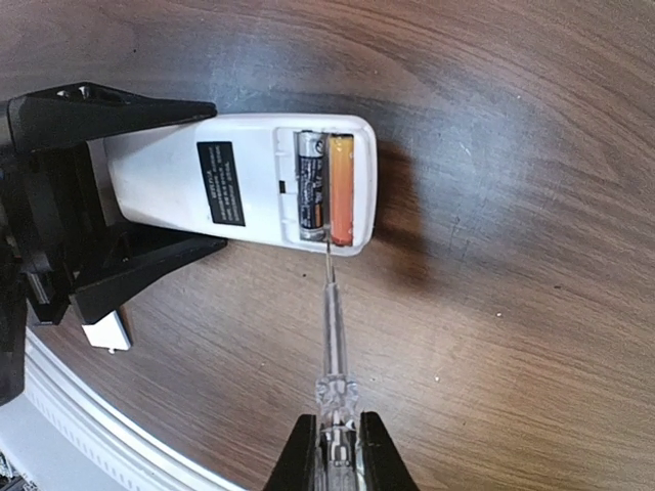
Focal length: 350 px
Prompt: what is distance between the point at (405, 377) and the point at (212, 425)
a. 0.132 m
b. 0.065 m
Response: a. 0.132 m

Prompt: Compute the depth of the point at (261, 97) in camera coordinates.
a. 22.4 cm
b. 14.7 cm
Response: b. 14.7 cm

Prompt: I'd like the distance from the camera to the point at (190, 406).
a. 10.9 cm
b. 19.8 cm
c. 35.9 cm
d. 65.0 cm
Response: b. 19.8 cm

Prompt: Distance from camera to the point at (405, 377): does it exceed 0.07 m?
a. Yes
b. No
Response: a. Yes

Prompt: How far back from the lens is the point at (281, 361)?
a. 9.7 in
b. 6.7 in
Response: b. 6.7 in

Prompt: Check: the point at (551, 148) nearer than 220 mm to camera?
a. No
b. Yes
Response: b. Yes

